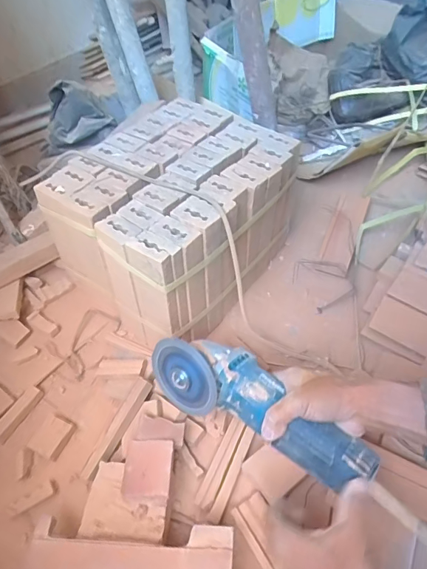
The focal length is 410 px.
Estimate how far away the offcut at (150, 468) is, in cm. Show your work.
Endpoints: (147, 440), (147, 501)
Physical size: about 7.7 cm
Apparent size = 501 - 440 = 61 px
Depth = focal length * physical size / apparent size = 410 * 7.7 / 61 = 51.8 cm
